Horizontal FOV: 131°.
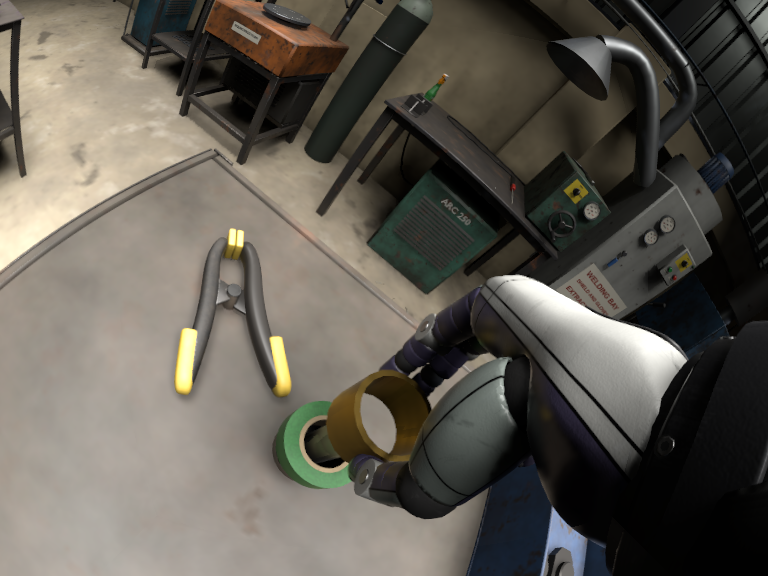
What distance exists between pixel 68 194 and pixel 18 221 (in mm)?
288

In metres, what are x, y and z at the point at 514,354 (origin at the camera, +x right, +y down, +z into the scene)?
(0.036, 0.018, 0.086)

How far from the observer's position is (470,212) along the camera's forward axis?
1661mm

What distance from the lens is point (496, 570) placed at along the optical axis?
0.730 feet

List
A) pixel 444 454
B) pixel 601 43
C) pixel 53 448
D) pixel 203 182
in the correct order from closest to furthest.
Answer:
pixel 444 454
pixel 53 448
pixel 203 182
pixel 601 43

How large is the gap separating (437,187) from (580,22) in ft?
4.60

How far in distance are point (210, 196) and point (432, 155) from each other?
2.15 m

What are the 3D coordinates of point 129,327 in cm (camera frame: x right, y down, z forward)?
(-20.2, 3.1, 21.2)

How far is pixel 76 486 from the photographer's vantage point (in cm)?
12.8

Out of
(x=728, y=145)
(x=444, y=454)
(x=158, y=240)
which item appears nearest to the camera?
(x=444, y=454)

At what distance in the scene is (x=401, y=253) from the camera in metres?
1.96

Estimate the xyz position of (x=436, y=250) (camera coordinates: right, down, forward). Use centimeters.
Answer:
(29.4, -21.0, 186.0)

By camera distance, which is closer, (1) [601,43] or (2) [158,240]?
(2) [158,240]

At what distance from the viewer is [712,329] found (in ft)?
4.38

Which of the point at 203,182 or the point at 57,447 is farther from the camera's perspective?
the point at 203,182

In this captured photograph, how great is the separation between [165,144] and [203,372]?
6.293ft

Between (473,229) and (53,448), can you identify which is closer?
(53,448)

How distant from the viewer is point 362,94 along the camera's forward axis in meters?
1.85

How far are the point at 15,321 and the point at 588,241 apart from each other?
2137 millimetres

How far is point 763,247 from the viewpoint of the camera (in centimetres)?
148.3

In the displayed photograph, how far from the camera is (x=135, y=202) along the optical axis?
0.875 feet

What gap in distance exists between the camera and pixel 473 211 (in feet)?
5.46

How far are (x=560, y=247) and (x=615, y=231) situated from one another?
0.36m
